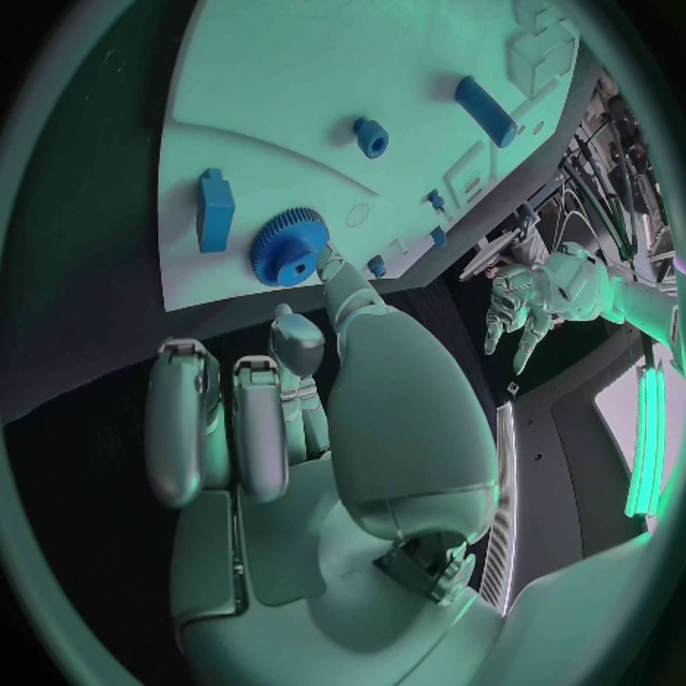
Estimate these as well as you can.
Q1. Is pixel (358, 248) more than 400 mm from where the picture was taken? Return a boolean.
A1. False

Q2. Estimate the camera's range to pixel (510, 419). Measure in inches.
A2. 77.4 in

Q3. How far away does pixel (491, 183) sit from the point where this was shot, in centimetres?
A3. 21.4 cm

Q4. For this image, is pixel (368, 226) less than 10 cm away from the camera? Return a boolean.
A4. False

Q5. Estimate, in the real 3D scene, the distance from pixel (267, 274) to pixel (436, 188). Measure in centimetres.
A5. 18.8 cm

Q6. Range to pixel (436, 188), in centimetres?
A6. 17.6 cm

